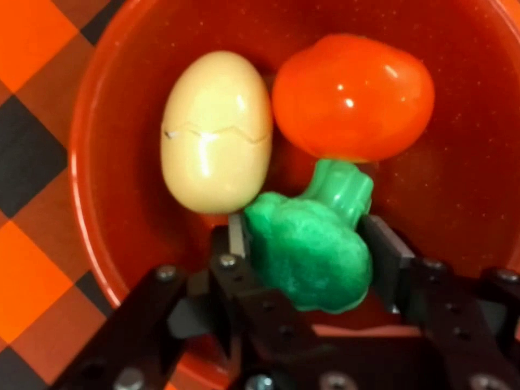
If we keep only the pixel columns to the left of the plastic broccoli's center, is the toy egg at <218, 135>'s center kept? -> yes
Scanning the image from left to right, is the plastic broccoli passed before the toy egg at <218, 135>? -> no
